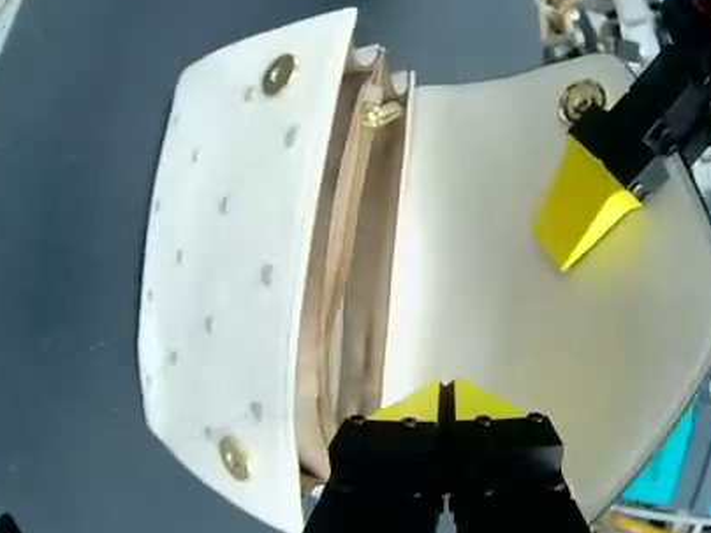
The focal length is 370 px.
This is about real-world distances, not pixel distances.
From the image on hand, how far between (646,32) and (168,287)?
3.47 metres

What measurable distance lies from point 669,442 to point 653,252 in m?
0.96

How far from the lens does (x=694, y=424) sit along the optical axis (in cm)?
56.2

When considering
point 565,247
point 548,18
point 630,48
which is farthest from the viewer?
point 548,18

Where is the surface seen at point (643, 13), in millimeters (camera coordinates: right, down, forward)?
(2249, -2140, 1854)

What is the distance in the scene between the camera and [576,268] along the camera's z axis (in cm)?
10.4

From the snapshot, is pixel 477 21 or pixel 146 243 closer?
pixel 146 243

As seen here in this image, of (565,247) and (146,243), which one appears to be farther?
(146,243)

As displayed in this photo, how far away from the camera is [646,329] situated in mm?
85

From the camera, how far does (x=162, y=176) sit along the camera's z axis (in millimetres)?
199

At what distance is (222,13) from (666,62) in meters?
0.27

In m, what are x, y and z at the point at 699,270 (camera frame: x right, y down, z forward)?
(0.097, 0.003, 0.073)

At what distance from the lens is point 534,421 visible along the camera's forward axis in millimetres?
75

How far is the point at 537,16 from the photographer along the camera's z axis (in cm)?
55.5

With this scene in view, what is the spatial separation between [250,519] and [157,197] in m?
0.24

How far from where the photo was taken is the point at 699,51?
55 mm

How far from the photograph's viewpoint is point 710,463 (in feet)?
1.66

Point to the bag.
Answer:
(236, 280)
